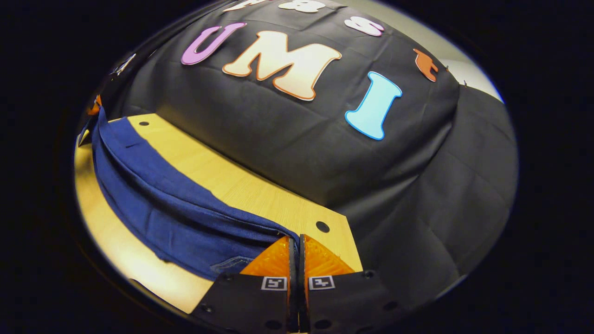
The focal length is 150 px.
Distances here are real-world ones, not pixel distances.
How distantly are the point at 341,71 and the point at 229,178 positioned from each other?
0.58 m

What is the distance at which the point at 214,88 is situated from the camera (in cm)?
40.0

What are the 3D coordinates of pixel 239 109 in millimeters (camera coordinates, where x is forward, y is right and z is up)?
(441, -199, 236)

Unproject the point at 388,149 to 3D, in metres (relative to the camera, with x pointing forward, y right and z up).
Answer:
(0.517, 0.370, 0.098)

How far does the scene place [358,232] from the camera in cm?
71.5

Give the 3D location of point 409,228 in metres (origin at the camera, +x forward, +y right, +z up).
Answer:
(0.541, 0.571, -0.335)

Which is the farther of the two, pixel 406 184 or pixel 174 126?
pixel 406 184

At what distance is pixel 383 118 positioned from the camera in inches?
18.49

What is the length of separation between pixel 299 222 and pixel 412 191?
25.08 inches

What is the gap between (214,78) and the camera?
381 millimetres

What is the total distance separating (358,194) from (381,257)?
0.46m

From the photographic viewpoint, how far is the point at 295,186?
57.4 centimetres

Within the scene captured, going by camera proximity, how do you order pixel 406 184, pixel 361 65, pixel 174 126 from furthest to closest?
pixel 406 184, pixel 174 126, pixel 361 65

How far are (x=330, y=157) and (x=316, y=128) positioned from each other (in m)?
0.13

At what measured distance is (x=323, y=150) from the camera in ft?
1.67

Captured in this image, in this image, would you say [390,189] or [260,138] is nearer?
[260,138]

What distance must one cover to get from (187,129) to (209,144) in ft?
0.47

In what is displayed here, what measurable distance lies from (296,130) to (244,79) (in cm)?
28.2

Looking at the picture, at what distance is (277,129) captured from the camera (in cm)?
47.5

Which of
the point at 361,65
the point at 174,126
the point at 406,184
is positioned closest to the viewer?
the point at 361,65

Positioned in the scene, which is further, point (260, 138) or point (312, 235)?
point (260, 138)

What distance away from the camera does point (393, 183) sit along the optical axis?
23.98 inches

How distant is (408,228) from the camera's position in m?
0.54
